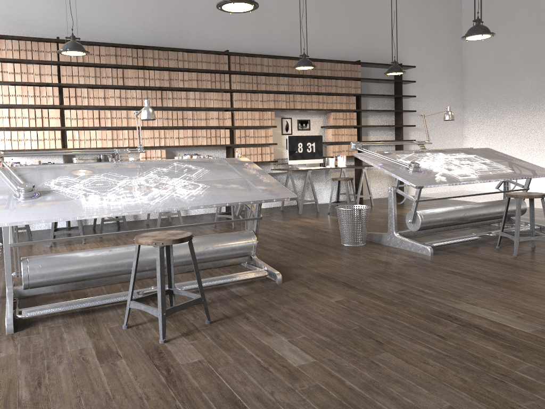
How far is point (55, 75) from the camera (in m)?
5.96
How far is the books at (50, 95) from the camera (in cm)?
597.3
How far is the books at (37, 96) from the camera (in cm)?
591.0
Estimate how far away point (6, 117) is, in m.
5.72
